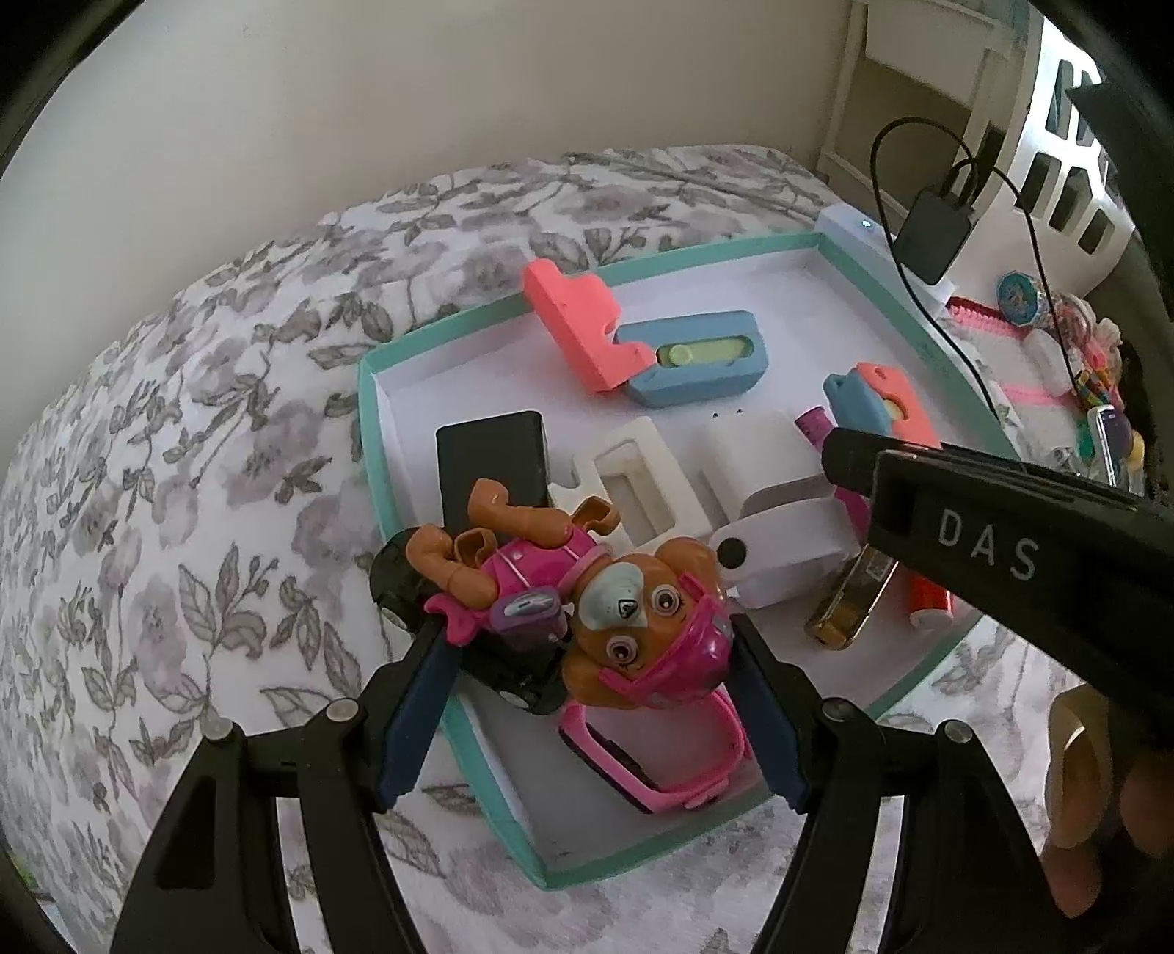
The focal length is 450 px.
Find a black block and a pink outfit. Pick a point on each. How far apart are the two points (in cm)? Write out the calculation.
Black block: pixel (492, 456), depth ≈ 16.1 cm
Pink outfit: pixel (535, 566), depth ≈ 10.6 cm
Offset across the image ≈ 3.9 cm
Depth offset = 16.1 − 10.6 = 5.5 cm
Total distance = √(offset across the image² + depth offset²) = √(3.9² + 5.5²) = 6.7 cm
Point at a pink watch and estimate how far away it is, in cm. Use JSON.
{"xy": [661, 756], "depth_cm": 14.1}
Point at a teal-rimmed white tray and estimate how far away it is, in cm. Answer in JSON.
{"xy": [371, 412], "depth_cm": 18.2}
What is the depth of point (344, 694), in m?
0.155
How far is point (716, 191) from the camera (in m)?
0.301
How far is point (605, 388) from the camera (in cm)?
18.7
